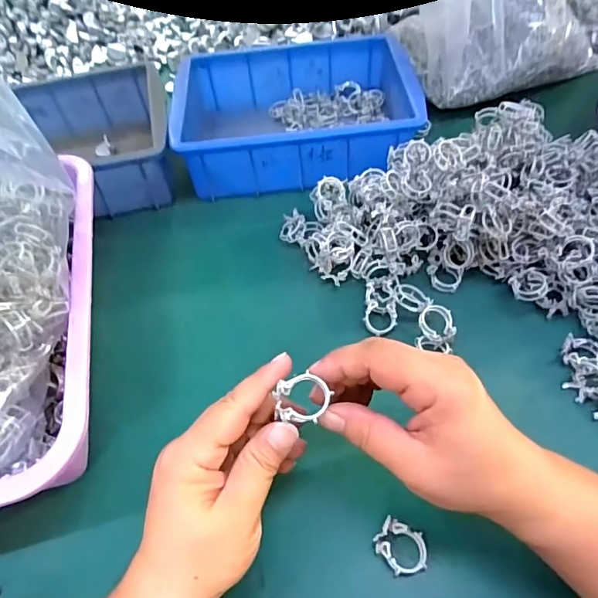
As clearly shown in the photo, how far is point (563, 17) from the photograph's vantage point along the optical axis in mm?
502

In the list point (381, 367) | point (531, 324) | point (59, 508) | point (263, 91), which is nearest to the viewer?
point (381, 367)

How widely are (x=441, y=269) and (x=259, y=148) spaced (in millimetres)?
203

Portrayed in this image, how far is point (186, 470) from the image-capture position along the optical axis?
8.94 inches

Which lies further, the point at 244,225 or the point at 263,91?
the point at 263,91

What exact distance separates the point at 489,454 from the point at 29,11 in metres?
0.76

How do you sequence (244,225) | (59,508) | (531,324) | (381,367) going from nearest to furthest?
1. (381,367)
2. (59,508)
3. (531,324)
4. (244,225)

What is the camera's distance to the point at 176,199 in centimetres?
48.4

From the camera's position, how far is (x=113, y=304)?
0.42 m

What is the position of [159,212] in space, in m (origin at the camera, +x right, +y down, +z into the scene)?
(-0.145, -0.090, 0.483)

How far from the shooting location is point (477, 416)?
21.7cm

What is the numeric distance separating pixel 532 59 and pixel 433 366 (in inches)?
17.18

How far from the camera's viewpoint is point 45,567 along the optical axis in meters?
0.29

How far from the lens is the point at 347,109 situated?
53.9 centimetres

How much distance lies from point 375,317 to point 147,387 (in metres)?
0.19

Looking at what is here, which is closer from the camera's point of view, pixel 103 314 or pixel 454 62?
pixel 103 314

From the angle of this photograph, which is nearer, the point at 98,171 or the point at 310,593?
the point at 310,593

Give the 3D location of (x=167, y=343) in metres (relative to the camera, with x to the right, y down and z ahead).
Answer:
(-0.110, 0.037, 0.389)

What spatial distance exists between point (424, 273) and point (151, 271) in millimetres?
252

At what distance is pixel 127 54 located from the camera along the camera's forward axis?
63.6cm

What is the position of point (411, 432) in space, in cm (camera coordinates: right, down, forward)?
(5.7, 6.8, 23.5)

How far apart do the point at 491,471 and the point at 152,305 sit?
307mm

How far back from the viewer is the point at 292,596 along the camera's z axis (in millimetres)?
273
